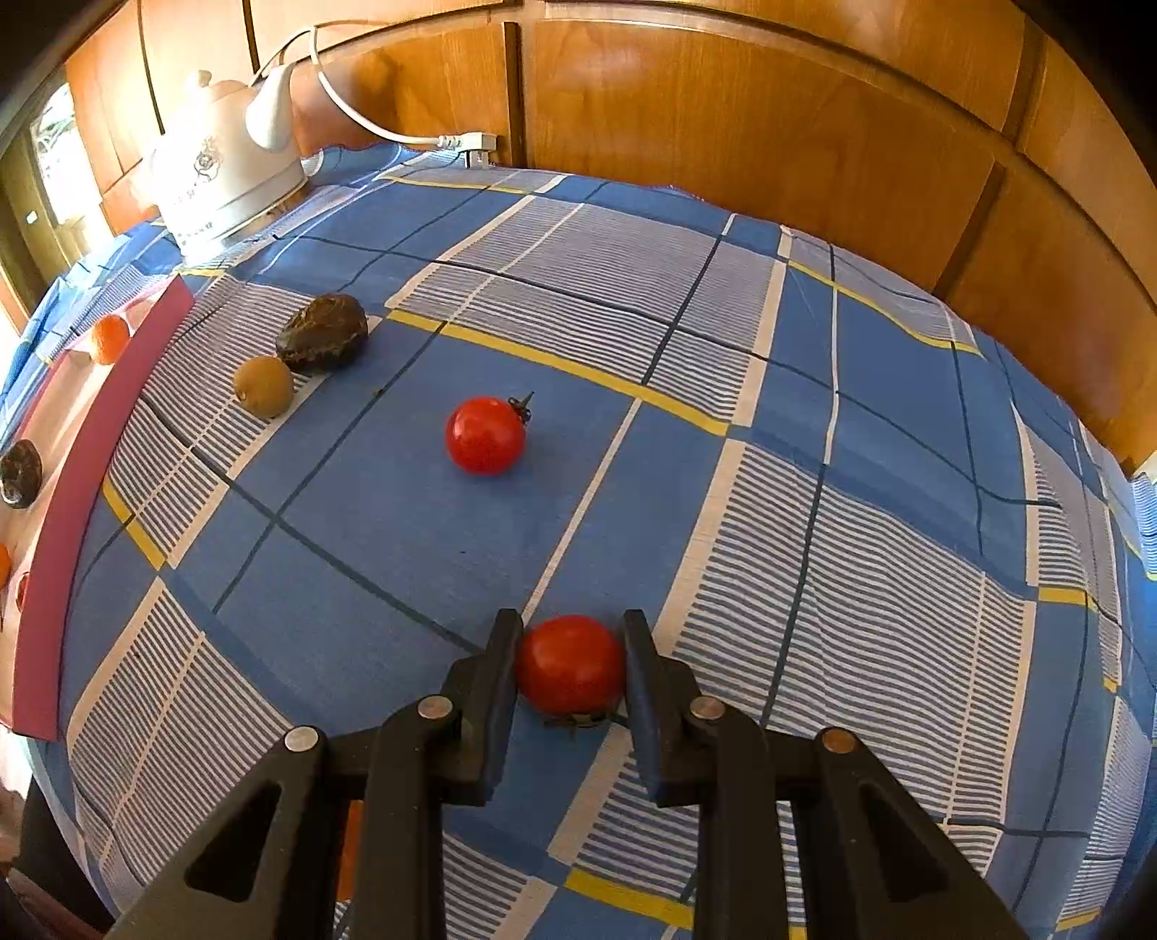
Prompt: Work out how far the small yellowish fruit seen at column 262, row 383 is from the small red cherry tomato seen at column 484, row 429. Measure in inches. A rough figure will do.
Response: Around 4 in.

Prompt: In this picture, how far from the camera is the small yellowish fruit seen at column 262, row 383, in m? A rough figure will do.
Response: Around 0.14 m.

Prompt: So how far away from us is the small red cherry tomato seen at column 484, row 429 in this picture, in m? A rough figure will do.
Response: Around 0.13 m.

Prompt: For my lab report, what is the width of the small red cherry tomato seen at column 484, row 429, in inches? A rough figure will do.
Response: Around 1 in.

